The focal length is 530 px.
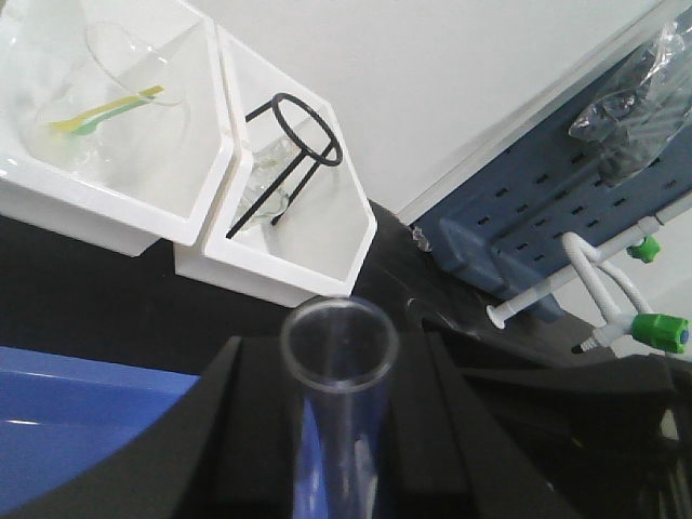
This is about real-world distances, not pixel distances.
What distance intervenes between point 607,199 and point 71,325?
0.863 metres

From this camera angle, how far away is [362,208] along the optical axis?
482 mm

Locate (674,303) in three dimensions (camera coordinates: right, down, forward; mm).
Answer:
(868, 155, 1343)

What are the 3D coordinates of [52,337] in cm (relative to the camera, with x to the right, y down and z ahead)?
(-16.5, 5.7, 32.0)

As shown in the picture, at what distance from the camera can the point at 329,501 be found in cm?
8.9

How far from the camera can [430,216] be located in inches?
33.08

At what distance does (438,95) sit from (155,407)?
53.6cm

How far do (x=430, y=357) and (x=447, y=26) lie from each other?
59.8 centimetres

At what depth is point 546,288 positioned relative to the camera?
0.831 meters

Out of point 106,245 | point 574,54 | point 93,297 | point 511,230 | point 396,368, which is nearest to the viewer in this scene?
point 396,368

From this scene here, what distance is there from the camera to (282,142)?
47.3cm

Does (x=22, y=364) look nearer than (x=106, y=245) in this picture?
Yes

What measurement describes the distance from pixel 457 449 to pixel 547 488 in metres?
0.014

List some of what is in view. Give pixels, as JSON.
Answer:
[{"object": "clear test tube", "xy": [337, 356]}, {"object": "glass beaker", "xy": [119, 61]}]

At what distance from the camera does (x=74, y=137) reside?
0.397 metres

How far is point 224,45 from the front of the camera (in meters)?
0.468

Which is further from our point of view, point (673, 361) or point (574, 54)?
point (574, 54)

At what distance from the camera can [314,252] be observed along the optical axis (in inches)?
19.78
